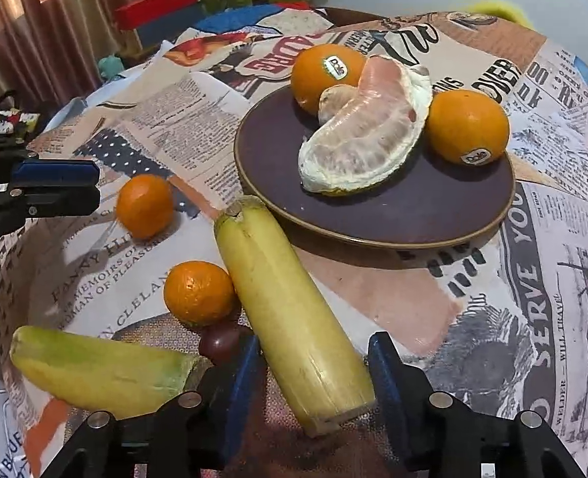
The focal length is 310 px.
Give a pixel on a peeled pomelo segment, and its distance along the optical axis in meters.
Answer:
(364, 133), 0.175 meters

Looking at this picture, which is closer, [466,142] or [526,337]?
[526,337]

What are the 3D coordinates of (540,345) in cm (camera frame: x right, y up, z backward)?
(12.9, -5.3, -12.0)

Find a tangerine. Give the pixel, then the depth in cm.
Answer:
(200, 292), 12.7 cm

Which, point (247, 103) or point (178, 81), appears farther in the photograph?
point (178, 81)

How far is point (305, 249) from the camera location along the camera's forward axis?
0.17m

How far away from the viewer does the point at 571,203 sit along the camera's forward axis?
17.0 centimetres

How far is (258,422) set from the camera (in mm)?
116

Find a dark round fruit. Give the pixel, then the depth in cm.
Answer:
[223,343], 12.5 cm

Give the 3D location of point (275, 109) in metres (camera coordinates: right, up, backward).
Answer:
(-0.015, 0.103, -0.233)

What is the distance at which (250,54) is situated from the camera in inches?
12.14

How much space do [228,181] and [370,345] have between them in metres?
0.14

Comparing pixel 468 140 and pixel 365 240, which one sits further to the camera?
pixel 468 140

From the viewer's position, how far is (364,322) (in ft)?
0.46

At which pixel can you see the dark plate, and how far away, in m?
[420, 214], 0.169 m

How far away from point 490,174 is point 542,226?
0.05m

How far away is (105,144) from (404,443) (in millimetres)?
290

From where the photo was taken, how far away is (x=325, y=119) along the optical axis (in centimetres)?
18.6

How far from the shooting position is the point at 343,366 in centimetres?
10.2

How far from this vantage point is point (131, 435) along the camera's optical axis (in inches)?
2.48

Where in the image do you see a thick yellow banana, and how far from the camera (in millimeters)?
(278, 295), 120 millimeters

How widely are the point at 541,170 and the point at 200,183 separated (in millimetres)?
269

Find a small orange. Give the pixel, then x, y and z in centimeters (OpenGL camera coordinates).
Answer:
(145, 206), at (-8.4, 2.0, -16.3)
